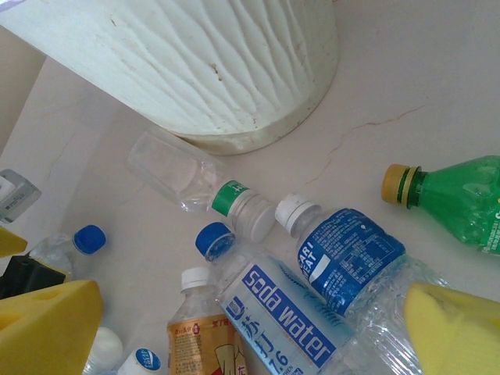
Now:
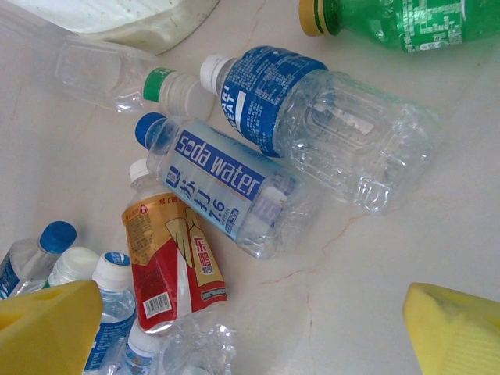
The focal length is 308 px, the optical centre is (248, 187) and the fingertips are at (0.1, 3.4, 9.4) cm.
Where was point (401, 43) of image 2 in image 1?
[479, 247]
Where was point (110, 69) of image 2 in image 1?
[185, 171]
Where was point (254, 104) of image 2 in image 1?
[337, 272]
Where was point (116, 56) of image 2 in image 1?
[193, 161]
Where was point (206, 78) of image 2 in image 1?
[283, 215]
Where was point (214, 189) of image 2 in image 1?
[279, 339]
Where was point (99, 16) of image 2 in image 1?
[190, 127]
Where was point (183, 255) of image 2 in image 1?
out of view
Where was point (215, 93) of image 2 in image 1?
[287, 230]
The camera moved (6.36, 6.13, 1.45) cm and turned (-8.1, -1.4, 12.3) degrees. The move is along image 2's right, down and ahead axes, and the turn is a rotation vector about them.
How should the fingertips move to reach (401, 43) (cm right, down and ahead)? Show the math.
Match in image 1: (479, 247)
Lens distortion: small
With the camera's turn undone = (479, 247) rotated by (8.1, 1.4, -12.3) degrees = (492, 152)
Parallax in y = 152 - 43 = 109 px
Pixels from centre = 152 - 187 = -35 px
Depth = (focal length * move down - pixels from centre * move ahead) / parallax = (308 * 6.13 - (-35) * 1.45) / 109 = (1888.04 - (-50.75)) / 109 = 1938.79 / 109 = 17.8 cm
Right of the camera ~ 9.0 cm
Down from the camera ~ -8.4 cm
From the fingertips = (right, down, depth) - fingertips = (9.0, -8.4, 17.8) - (0.1, 3.4, 9.4) = (8.9, -11.8, 8.4) cm
Between the fingers? no
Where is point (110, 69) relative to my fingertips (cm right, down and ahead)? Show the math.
Match in image 1: (185, 171)
Lens distortion: small
With the camera's turn undone = (185, 171) rotated by (8.1, 1.4, -12.3) degrees = (185, 140)
Parallax in x = 185 - 110 = 75 px
Pixels from centre = 185 - 248 = -63 px
Depth = (focal length * move right - pixels from centre * move ahead) / parallax = (308 * 6.36 - (-63) * 1.45) / 75 = (1958.88 - (-91.35)) / 75 = 2050.23 / 75 = 27.3 cm
Right of the camera ~ -12.4 cm
Down from the camera ~ -10.5 cm
From the fingertips = (right, down, depth) - fingertips = (-12.4, -10.5, 27.3) - (0.1, 3.4, 9.4) = (-12.5, -13.9, 17.9) cm
Between the fingers? no
